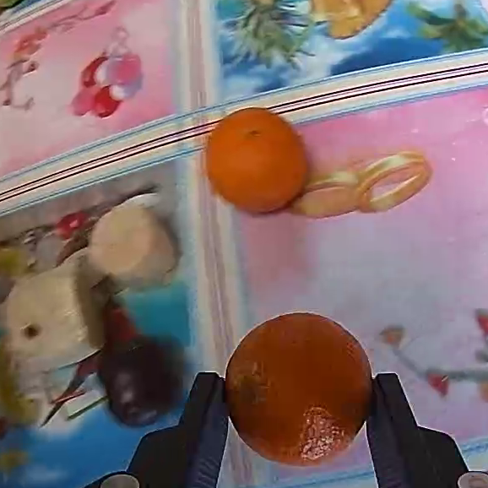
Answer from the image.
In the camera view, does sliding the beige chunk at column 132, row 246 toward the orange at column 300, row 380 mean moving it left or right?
Right

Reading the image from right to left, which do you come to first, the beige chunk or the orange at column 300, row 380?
The orange

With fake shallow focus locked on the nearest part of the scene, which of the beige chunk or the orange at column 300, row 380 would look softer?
The beige chunk

